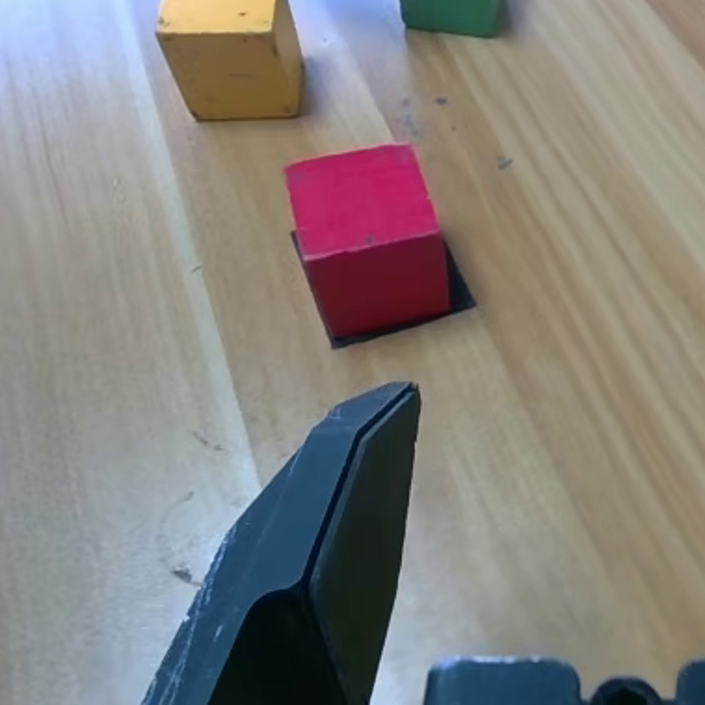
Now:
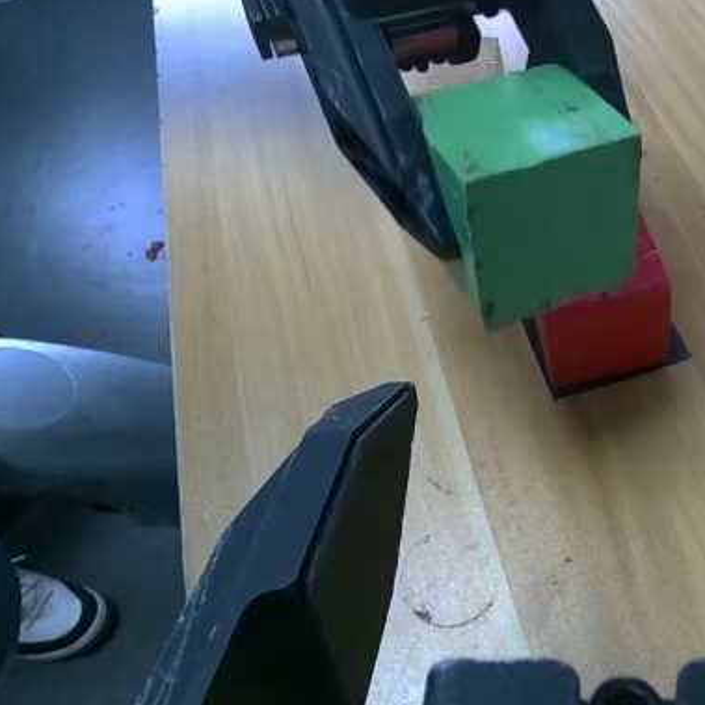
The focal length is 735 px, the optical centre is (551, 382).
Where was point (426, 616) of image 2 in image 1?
[186, 575]
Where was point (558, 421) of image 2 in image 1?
[337, 372]
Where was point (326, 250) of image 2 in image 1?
[89, 194]
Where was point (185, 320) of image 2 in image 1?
out of view
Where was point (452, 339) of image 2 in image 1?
[228, 289]
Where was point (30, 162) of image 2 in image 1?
out of view
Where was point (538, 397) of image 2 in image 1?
[317, 347]
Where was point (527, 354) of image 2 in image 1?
[308, 304]
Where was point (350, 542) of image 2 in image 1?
on the gripper
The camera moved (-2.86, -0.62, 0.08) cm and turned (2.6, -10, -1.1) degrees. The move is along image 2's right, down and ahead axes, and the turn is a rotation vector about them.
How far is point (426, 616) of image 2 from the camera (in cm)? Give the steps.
In image 1: (186, 575)
Lens distortion: small
With the camera's turn undone = (186, 575) rotated by (-2.6, 10, 1.1) degrees = (328, 591)
Parallax in x = 328 − 426 = -98 px
Pixels from centre = 328 − 551 = -223 px
Depth = (focal length × move right − pixels from centre × move ahead) ÷ parallax = (735 × (-2.86) − (-223) × 0.08) ÷ (-98) = (-2102.1 − (-17.84)) ÷ (-98) = -2084.26 ÷ (-98) = 21.3 cm
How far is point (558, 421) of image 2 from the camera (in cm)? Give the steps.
In image 1: (337, 372)
Lens distortion: small
With the camera's turn undone = (337, 372) rotated by (-2.6, 10, 1.1) degrees = (471, 402)
Parallax in x = 471 − 558 = -87 px
Pixels from centre = 471 − 551 = -80 px
Depth = (focal length × move right − pixels from centre × move ahead) ÷ parallax = (735 × (-2.86) − (-80) × 0.08) ÷ (-87) = (-2102.1 − (-6.4)) ÷ (-87) = -2095.7 ÷ (-87) = 24.1 cm
